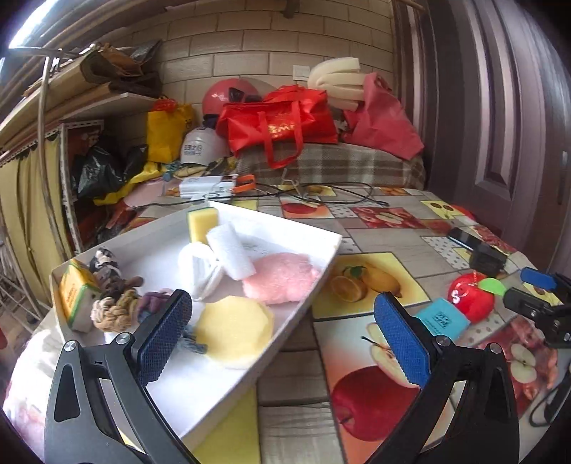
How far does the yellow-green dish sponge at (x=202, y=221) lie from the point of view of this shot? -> 27.6 cm
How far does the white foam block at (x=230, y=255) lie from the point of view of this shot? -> 18.7 cm
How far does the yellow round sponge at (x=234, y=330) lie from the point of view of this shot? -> 15.3 cm
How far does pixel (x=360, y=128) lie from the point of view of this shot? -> 72.8 cm
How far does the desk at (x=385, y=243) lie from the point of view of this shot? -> 35.7 cm
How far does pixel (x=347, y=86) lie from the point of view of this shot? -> 69.1 cm
